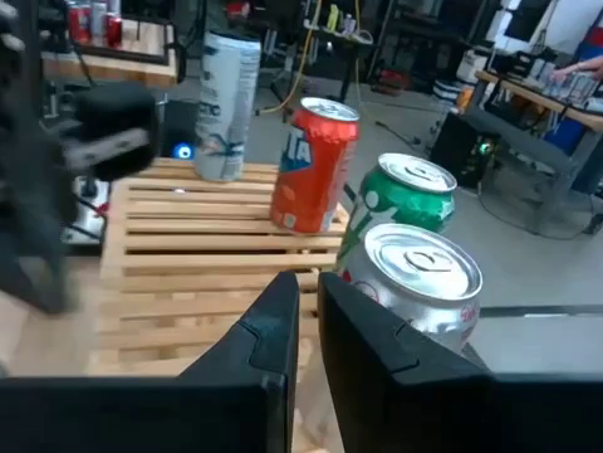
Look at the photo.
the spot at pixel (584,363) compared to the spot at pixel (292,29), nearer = The spot at pixel (584,363).
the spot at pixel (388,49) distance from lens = 5.02 m.
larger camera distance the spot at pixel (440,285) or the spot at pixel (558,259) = The spot at pixel (558,259).
